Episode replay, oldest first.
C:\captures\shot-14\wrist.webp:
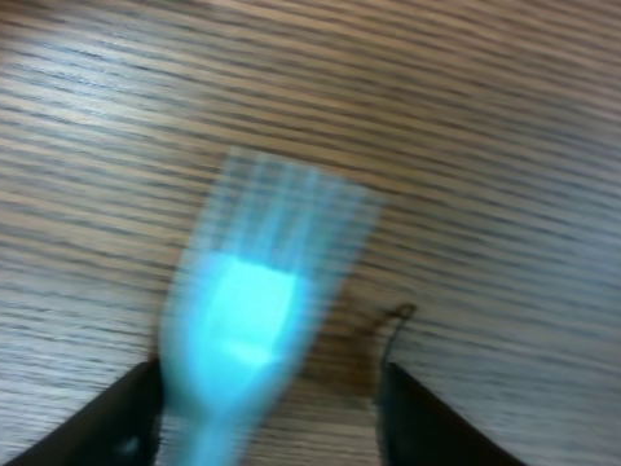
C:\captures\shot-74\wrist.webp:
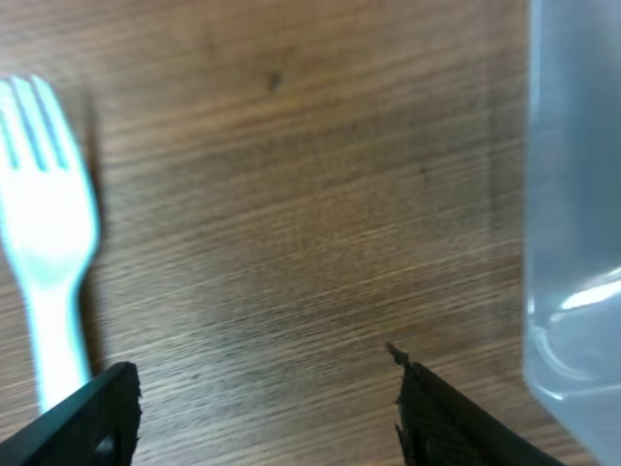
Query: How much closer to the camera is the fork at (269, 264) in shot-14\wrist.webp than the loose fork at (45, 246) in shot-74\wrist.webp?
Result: 33 mm
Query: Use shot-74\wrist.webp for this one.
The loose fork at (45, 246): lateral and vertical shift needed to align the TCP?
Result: 67 mm to the left, then 14 mm up
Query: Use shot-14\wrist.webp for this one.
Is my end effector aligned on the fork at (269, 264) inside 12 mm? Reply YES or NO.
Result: NO
